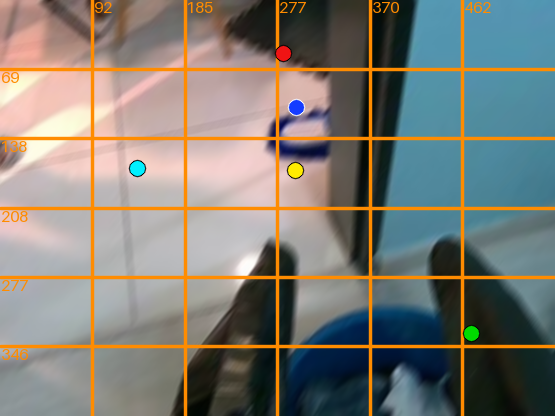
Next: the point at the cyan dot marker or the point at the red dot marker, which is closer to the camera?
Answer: the point at the cyan dot marker
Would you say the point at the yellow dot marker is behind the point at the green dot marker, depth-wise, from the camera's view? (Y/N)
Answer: Y
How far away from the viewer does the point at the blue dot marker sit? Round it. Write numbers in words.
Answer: one hundred twenty-two centimetres
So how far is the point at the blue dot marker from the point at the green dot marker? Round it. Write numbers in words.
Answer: one hundred seventeen centimetres
